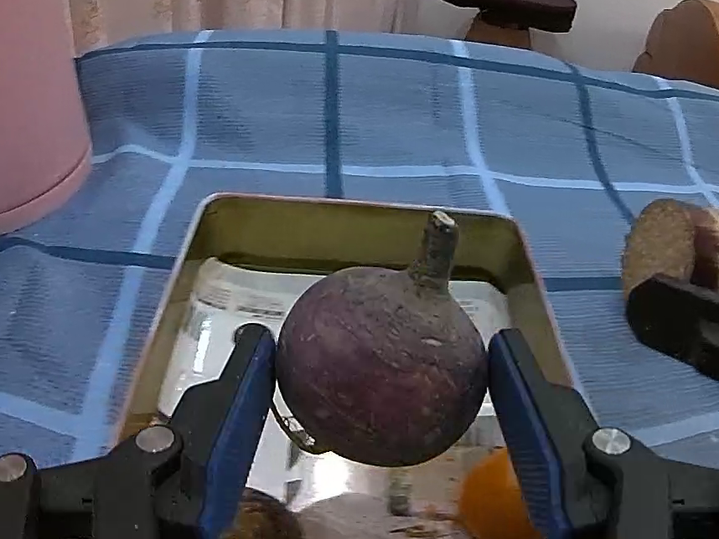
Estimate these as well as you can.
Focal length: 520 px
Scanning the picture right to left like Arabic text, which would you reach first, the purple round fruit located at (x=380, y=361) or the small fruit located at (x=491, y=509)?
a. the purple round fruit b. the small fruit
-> b
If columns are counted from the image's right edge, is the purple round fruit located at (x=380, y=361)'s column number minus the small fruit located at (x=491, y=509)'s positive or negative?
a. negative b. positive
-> b
